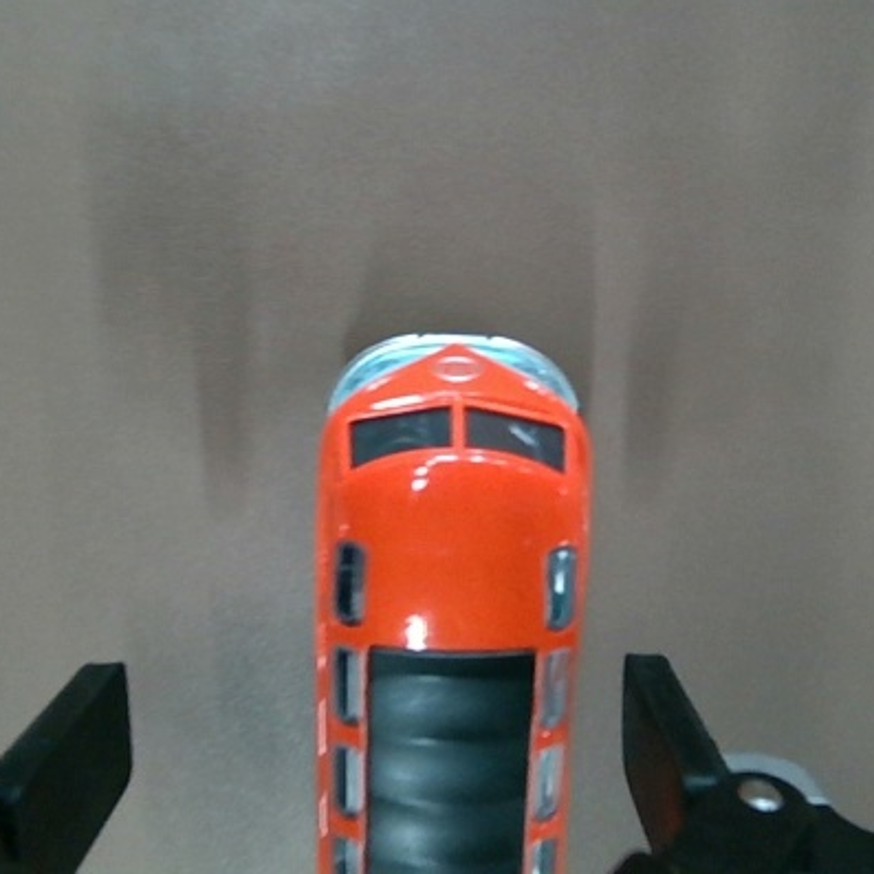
**Question:** left/right + up/down from the tool axis to the bus seen at (452, 586)
Use millimetres. Answer in a sentence.
**Answer:** In the plane perpendicular to the gripper's axis, the tool must move to align with the bus seen at (452, 586) by 13 mm to the right and 28 mm up.

